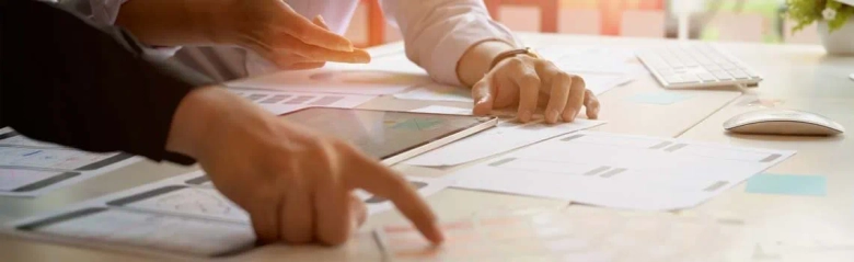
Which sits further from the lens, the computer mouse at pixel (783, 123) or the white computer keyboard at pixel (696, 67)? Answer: The white computer keyboard
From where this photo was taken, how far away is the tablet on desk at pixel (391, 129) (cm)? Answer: 141.8 cm
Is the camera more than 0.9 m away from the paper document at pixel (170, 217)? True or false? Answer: True
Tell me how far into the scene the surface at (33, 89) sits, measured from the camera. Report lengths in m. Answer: 1.173 m
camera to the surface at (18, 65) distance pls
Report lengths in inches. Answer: 46.5 in
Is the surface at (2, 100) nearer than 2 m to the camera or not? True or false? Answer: True
